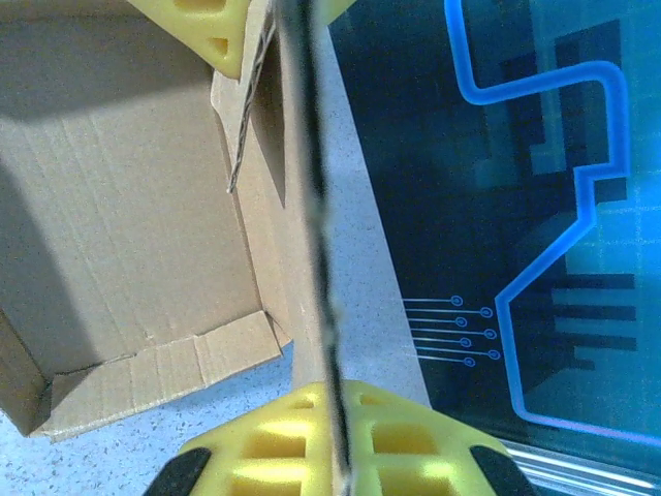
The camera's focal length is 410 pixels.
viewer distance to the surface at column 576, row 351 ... 52.3 cm
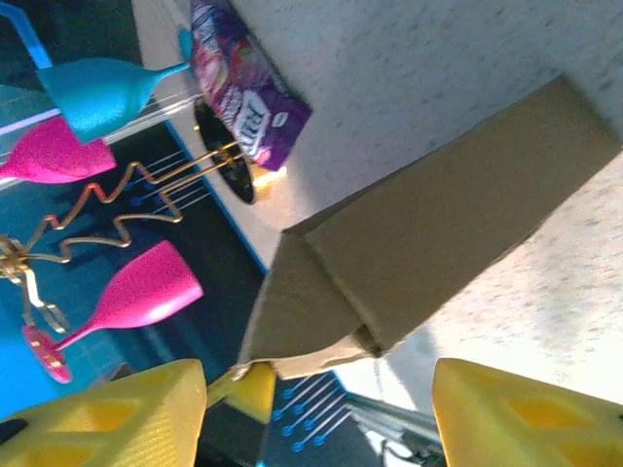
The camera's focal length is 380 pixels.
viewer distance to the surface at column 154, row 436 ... 6.6 cm
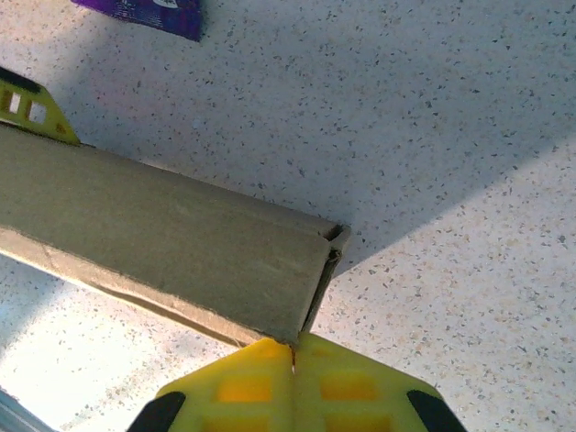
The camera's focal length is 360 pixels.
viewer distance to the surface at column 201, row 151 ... 27.3 cm
